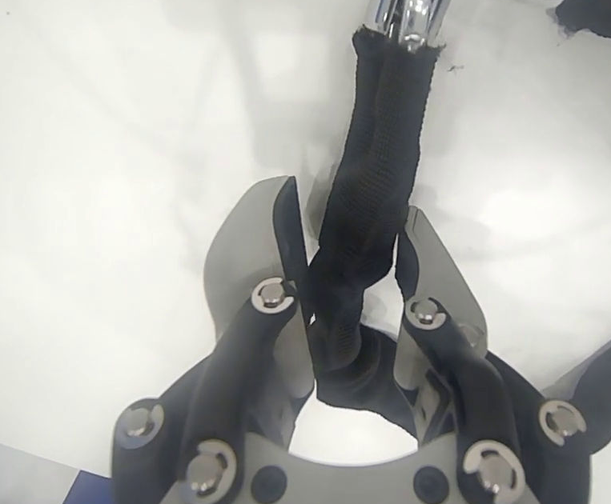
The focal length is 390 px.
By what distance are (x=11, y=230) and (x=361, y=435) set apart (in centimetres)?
22.6

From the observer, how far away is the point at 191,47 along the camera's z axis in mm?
110

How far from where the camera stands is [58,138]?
0.142 meters

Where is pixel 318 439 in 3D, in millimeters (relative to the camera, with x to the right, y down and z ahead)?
(9, 130, 275)

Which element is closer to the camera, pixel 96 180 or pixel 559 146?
pixel 559 146

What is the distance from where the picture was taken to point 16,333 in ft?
0.821

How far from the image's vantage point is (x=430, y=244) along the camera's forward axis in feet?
0.370

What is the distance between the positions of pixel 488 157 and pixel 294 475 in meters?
0.098

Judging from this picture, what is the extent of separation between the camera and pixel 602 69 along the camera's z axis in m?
0.086

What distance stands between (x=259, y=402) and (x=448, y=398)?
0.124 ft

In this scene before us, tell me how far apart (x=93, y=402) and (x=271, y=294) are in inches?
10.62

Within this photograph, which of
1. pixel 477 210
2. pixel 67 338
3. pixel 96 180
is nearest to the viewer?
pixel 477 210

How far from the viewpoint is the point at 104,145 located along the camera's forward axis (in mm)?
140

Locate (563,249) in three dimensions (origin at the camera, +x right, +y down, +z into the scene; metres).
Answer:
(0.091, 0.000, 0.125)

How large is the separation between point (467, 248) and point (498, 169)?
0.110 feet

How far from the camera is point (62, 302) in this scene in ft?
0.708

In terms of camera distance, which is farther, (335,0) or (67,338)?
(67,338)

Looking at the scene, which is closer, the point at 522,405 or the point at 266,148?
the point at 522,405

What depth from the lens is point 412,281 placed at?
10.9 centimetres

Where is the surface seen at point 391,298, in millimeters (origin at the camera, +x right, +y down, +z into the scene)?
(36, 19, 161)

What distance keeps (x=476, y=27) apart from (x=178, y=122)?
95 mm

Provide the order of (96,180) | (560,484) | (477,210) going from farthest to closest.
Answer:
(96,180), (477,210), (560,484)

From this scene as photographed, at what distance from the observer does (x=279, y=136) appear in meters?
0.122
